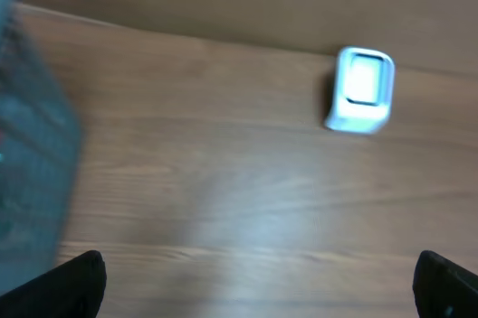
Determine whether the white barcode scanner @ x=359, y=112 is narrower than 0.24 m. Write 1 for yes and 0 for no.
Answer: 1
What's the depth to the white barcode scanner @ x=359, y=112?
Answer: 19.1 in
